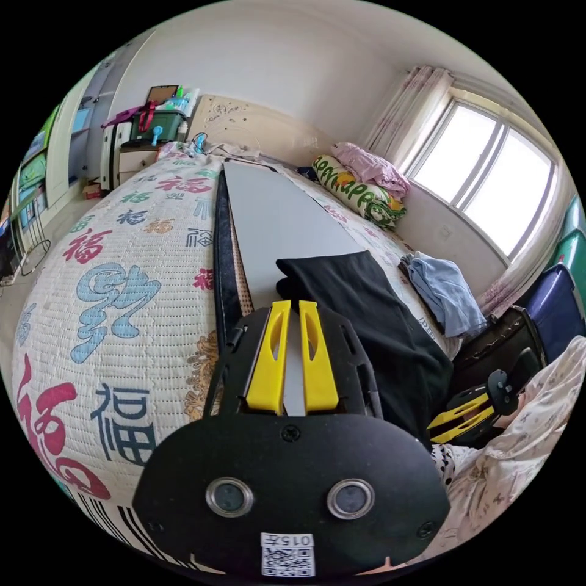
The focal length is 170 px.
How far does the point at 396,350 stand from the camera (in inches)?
13.05

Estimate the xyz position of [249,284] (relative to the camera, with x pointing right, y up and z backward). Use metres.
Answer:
(-0.099, 0.030, -0.364)

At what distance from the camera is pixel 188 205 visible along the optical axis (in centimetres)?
51.2

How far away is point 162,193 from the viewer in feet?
1.707

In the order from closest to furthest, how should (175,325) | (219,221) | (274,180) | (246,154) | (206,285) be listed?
(175,325), (206,285), (219,221), (274,180), (246,154)

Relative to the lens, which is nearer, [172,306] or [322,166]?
[172,306]

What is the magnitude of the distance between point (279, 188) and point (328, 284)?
0.948 m

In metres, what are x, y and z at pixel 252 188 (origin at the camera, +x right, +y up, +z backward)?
(-0.234, 0.607, -0.816)

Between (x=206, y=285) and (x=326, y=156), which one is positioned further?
(x=326, y=156)

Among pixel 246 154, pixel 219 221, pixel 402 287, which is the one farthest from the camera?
pixel 246 154

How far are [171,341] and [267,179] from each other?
1294mm

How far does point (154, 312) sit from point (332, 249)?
0.603 meters

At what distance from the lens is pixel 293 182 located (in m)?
1.443

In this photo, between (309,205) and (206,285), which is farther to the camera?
(309,205)

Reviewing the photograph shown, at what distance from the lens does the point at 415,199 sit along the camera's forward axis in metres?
1.650

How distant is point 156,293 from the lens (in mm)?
277

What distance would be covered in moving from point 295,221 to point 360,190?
1.380 metres

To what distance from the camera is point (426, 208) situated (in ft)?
5.115

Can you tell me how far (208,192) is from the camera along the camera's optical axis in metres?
0.647

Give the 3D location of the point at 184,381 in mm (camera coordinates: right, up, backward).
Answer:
(-167, -125, -211)

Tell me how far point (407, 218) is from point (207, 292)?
8.073ft

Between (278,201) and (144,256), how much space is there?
2.236 feet

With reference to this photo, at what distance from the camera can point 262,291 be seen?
365 millimetres
